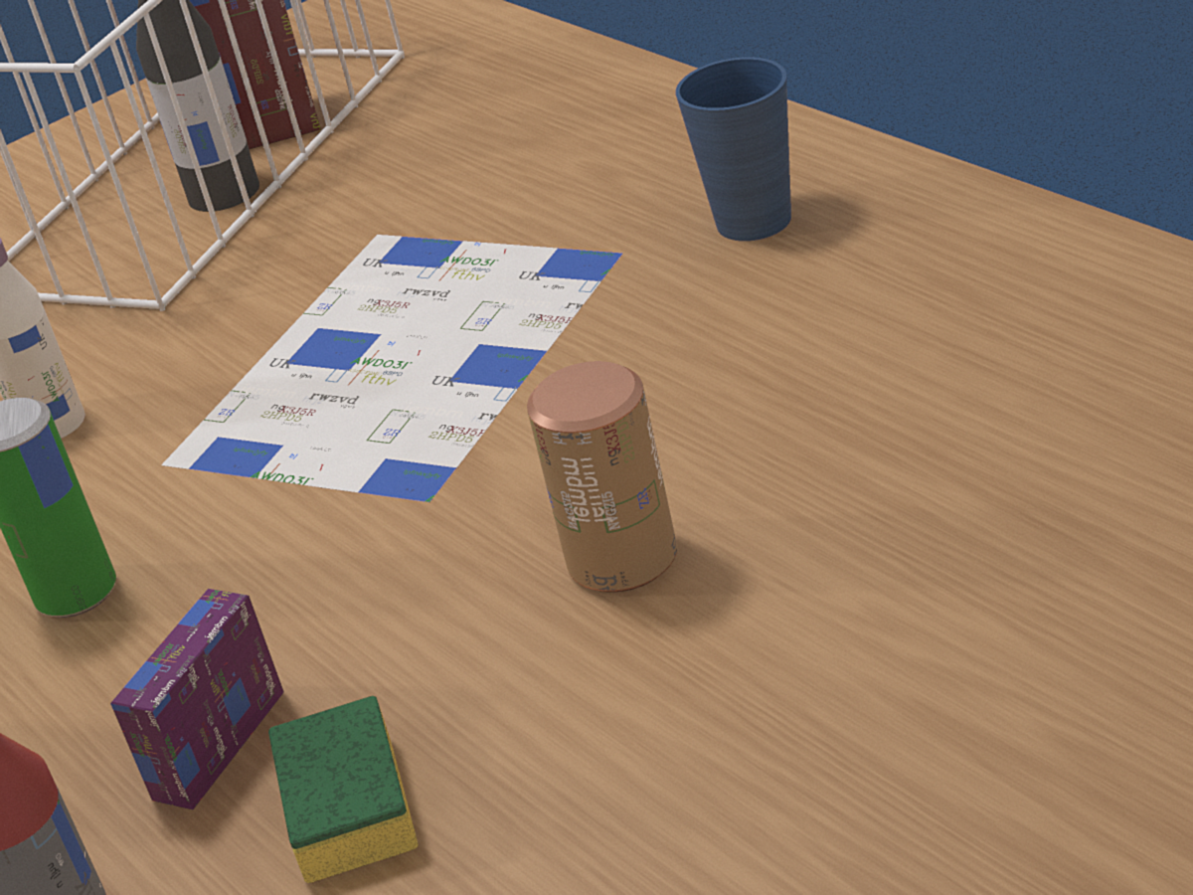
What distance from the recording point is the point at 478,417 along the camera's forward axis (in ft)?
4.668

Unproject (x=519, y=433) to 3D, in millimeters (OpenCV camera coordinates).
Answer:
(-50, -9, 1399)

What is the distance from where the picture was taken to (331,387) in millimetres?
1487

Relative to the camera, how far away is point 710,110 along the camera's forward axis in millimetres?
1473

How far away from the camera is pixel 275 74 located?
1788 mm

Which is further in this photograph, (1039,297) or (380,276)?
(380,276)

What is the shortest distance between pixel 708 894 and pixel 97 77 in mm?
1045

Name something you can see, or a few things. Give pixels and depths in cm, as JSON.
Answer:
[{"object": "can", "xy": [602, 475], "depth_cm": 119.5}, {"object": "cup", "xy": [741, 143], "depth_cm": 148.7}]

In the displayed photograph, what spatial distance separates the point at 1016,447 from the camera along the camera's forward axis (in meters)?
1.287

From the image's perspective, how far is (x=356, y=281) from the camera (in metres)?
1.600

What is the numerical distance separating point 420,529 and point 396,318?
0.847ft

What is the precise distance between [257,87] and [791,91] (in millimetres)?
1964

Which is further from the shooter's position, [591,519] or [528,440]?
[528,440]

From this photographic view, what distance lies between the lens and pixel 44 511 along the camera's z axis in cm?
128.0

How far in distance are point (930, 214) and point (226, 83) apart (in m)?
0.570

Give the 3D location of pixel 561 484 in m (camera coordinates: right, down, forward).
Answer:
(-0.020, 0.021, 1.207)

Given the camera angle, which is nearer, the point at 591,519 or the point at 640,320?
the point at 591,519

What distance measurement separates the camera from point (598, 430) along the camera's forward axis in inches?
46.37
